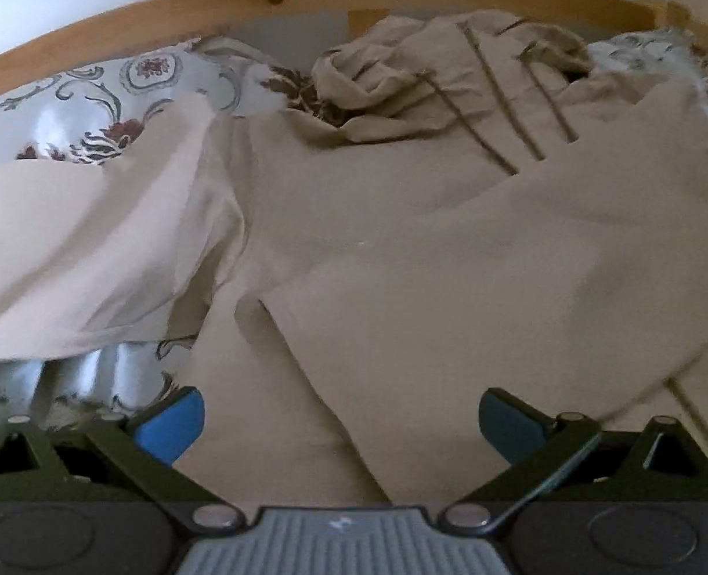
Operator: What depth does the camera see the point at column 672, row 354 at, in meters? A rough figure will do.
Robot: 0.21 m
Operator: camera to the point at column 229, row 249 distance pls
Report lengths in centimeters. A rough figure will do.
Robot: 27 cm
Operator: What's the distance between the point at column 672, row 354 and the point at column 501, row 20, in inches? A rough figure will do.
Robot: 18 in
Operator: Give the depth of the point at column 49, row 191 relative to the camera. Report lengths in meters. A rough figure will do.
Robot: 0.25 m
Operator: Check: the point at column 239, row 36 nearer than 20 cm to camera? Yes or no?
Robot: No
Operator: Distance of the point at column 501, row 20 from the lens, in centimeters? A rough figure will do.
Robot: 44 cm
